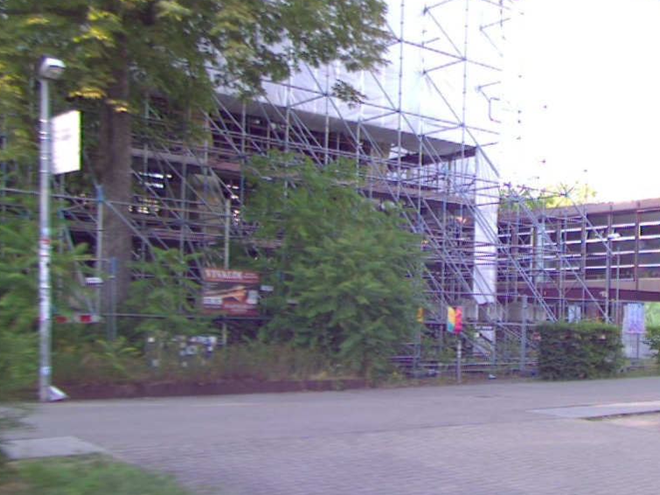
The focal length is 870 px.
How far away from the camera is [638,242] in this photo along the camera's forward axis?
49104mm

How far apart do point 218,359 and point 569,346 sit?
9.29 metres

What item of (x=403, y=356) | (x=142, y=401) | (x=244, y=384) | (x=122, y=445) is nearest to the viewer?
(x=122, y=445)

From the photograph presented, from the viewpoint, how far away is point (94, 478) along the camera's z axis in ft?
22.8

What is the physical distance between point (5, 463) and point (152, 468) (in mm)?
1228

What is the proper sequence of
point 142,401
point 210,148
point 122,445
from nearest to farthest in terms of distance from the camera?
1. point 122,445
2. point 142,401
3. point 210,148

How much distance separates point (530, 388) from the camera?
52.3ft

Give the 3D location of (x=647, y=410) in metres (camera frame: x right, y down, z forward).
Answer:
(5.06, 2.48, 13.24)

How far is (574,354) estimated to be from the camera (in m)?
19.7

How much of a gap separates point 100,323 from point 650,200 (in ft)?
130

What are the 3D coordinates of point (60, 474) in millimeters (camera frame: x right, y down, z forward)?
(-2058, 1693, 6814)

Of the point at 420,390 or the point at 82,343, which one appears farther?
the point at 420,390

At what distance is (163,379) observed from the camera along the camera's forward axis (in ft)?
45.4

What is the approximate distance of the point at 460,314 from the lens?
23644mm

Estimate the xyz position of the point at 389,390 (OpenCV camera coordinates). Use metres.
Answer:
(1.06, 2.41, 15.01)

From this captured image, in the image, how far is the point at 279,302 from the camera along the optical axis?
1738 centimetres

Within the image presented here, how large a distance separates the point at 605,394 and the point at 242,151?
11615mm

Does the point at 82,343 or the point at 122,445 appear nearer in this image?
the point at 122,445

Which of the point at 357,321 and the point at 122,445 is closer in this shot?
the point at 122,445

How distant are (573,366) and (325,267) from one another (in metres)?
7.14

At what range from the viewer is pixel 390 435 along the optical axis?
9833mm

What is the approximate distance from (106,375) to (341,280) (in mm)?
4610

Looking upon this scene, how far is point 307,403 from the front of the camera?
41.1ft
